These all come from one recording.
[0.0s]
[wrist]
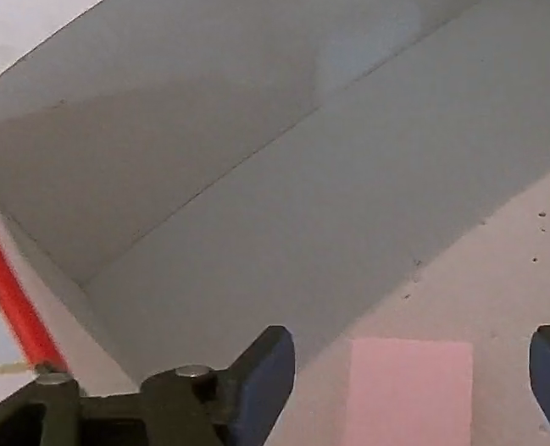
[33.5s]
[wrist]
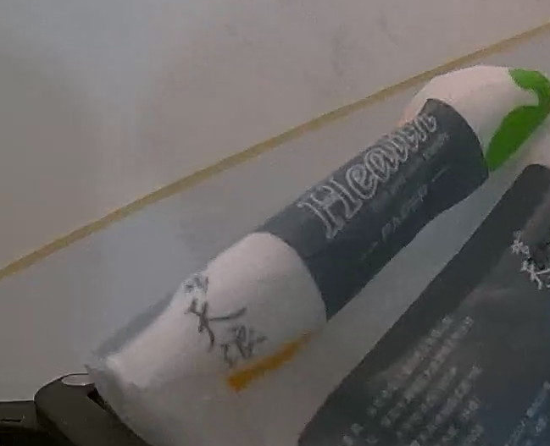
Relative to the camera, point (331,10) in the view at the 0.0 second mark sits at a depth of 25 centimetres.
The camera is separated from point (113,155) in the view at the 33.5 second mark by 21 centimetres.
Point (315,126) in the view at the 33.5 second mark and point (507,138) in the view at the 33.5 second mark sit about 10 centimetres from each other.
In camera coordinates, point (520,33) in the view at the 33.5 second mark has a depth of 23 centimetres.
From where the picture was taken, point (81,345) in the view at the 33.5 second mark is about 18 centimetres away.
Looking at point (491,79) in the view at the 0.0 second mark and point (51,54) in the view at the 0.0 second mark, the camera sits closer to point (51,54) in the view at the 0.0 second mark.
